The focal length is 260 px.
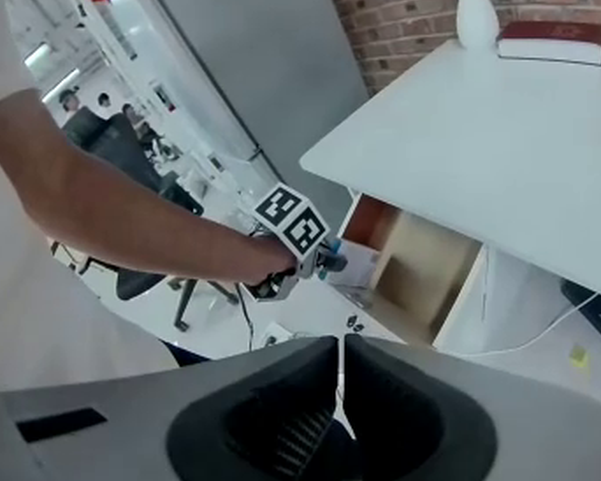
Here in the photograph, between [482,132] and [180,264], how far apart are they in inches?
17.87

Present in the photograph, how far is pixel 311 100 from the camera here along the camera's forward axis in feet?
2.813

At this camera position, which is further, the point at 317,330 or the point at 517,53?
the point at 317,330

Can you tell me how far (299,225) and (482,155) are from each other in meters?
0.273

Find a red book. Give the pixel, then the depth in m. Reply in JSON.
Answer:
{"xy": [552, 41], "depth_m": 0.289}

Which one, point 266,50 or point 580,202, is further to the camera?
point 266,50

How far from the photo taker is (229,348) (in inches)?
58.94

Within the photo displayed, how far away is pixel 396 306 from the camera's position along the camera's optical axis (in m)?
0.557

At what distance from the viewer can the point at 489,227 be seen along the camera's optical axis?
0.800ft

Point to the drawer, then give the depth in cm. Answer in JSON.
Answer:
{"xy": [419, 264], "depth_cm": 53.9}

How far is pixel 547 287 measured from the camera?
0.761 metres

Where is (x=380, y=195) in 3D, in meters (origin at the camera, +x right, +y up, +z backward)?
(0.112, 0.062, -0.354)

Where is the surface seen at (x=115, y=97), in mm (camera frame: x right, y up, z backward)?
(-3066, 2174, -3486)

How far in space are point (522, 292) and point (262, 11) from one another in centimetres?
134.4

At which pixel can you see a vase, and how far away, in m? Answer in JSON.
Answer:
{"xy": [473, 16], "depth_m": 0.410}

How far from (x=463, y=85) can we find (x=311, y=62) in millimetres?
566

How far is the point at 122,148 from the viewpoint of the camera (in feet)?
4.319

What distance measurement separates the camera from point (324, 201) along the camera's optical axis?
1.089 metres

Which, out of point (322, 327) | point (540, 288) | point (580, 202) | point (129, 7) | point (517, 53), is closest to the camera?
point (580, 202)

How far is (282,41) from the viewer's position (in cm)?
69.9
